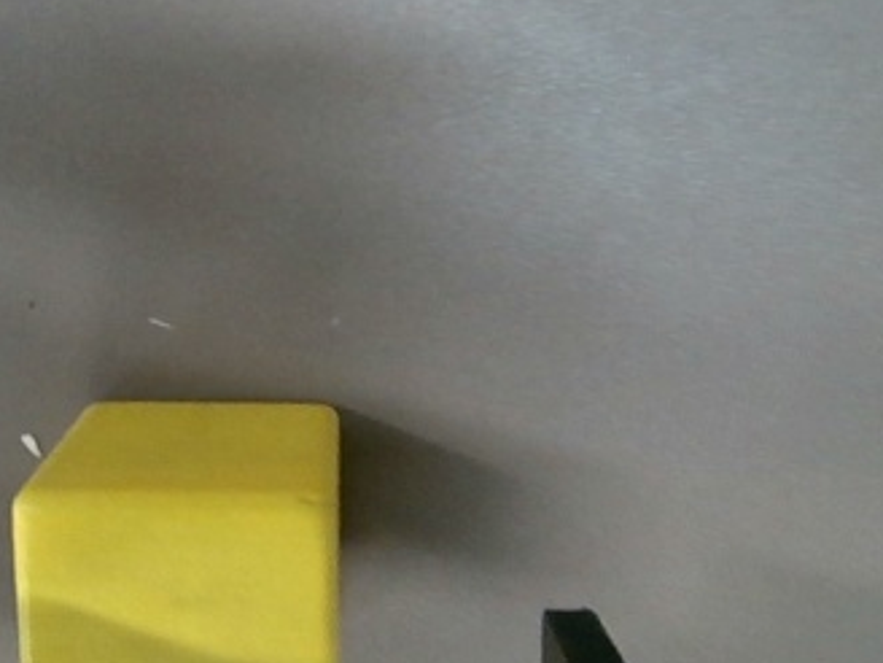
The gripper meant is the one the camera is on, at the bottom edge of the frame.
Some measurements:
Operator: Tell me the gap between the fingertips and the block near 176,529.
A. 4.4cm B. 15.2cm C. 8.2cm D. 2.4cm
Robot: D. 2.4cm
